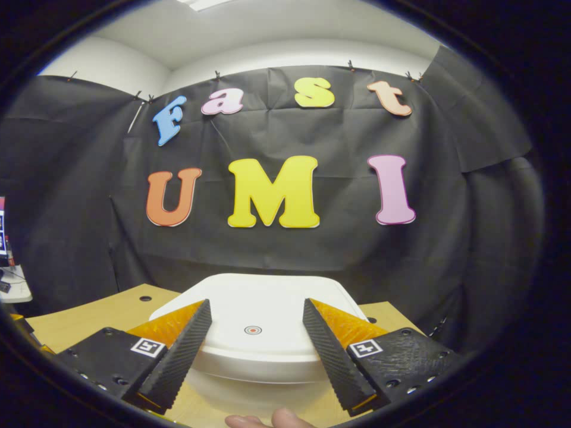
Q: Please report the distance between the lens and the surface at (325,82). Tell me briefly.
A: Relative to the camera, the surface at (325,82) sits at a depth of 73.2 centimetres.
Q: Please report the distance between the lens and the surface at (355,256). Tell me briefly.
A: Relative to the camera, the surface at (355,256) sits at a depth of 64.4 centimetres.
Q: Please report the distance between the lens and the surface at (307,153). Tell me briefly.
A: Relative to the camera, the surface at (307,153) sits at a depth of 71.4 centimetres.
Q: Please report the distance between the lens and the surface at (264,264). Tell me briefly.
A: Relative to the camera, the surface at (264,264) sits at a depth of 69.6 centimetres.
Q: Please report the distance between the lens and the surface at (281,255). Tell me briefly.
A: Relative to the camera, the surface at (281,255) sits at a depth of 69.1 centimetres.
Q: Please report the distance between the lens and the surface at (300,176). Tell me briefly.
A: Relative to the camera, the surface at (300,176) sits at a depth of 70.5 centimetres.
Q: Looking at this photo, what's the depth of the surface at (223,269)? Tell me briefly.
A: The z-distance from the camera to the surface at (223,269) is 71.0 centimetres.
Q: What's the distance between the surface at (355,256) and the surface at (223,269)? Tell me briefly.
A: The surface at (223,269) lies at a distance from the surface at (355,256) of about 51.9 centimetres.
